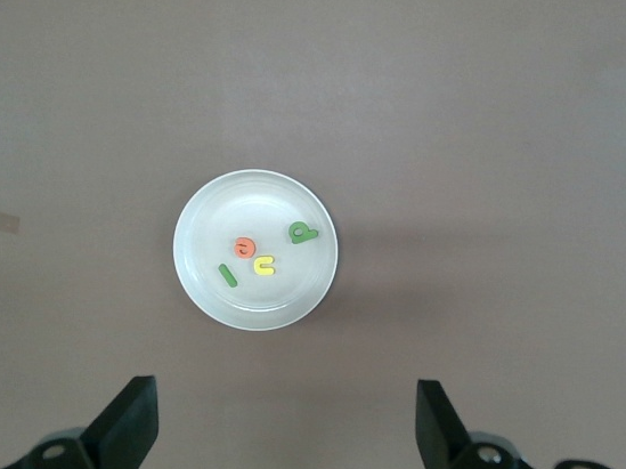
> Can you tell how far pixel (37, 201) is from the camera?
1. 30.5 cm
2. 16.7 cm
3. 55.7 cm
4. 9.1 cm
3
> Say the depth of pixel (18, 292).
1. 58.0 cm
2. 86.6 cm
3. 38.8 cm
1
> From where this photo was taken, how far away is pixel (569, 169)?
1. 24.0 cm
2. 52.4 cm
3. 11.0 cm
2
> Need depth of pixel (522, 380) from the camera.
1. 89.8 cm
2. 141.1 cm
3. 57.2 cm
3
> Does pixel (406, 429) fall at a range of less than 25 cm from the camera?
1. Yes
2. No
2
